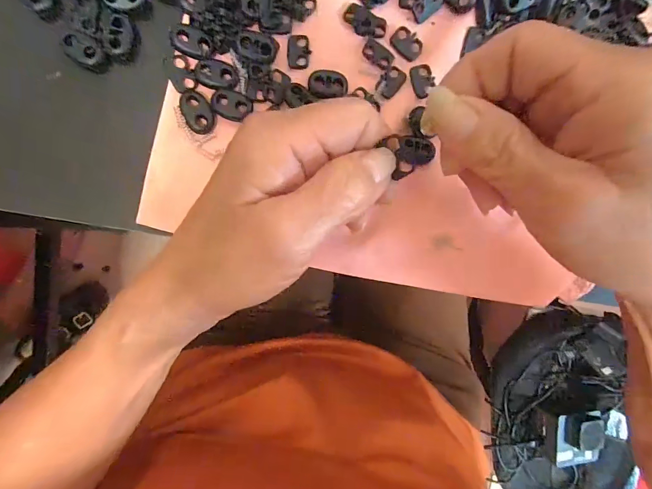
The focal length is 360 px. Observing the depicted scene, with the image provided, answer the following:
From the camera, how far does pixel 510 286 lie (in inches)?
8.33

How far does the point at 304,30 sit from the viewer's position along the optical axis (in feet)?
0.643

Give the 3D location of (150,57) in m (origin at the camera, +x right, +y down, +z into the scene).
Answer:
(-0.090, -0.096, 0.185)

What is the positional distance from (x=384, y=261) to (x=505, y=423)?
45.8cm

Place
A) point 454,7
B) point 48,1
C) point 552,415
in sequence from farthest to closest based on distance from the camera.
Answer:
1. point 552,415
2. point 454,7
3. point 48,1

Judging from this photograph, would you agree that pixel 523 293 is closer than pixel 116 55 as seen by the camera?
No

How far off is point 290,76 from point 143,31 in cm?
7.8

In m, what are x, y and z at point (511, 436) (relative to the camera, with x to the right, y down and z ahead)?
(0.267, 0.277, 0.516)

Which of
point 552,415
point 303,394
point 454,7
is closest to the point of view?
point 454,7

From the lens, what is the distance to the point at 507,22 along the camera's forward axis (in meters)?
0.206

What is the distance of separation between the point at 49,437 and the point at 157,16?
0.708 feet

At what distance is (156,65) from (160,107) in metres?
0.022

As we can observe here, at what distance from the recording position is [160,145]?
0.607ft

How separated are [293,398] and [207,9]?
0.921ft

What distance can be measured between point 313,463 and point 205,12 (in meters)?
0.320

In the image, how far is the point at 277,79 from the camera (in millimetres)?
193

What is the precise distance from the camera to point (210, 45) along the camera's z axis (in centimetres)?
18.5

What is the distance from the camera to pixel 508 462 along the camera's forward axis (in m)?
0.520

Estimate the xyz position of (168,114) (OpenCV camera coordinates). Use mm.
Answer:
(-82, -68, 186)

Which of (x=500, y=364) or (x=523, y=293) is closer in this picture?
(x=523, y=293)

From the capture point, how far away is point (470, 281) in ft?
0.699

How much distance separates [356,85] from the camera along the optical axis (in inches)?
7.81
